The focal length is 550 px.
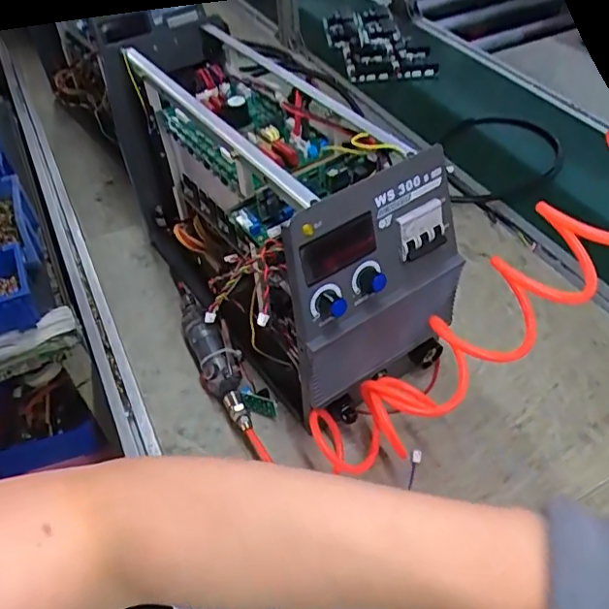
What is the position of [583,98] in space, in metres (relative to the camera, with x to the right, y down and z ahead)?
(0.568, -0.420, 1.125)

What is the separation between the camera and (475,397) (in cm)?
67.0

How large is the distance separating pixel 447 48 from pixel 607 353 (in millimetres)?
847

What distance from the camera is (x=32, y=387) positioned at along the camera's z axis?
3.401 ft

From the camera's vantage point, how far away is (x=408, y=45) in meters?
1.278

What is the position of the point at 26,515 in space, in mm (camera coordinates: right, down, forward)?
(-112, 85, 222)

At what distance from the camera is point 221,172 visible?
604 millimetres

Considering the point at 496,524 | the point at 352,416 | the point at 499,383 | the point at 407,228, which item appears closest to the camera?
the point at 496,524

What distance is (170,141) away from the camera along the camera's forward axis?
2.381ft

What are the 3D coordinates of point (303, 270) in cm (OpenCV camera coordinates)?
(-0.1, -3.0, 48.0)

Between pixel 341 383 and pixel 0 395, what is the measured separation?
30.13 inches

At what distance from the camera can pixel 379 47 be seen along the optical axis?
4.221 feet

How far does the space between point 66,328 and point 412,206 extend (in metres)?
0.507

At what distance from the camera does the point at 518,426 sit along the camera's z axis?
0.648 meters

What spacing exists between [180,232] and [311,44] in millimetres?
790

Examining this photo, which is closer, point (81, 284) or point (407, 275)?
point (407, 275)

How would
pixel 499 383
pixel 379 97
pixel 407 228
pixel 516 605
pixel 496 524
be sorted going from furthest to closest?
1. pixel 379 97
2. pixel 499 383
3. pixel 407 228
4. pixel 496 524
5. pixel 516 605

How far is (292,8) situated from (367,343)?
995mm

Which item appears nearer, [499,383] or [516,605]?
[516,605]

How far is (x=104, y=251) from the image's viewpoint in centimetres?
90.5

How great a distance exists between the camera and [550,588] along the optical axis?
20.8cm

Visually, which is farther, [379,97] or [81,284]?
[379,97]

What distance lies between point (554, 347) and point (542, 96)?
2.158ft
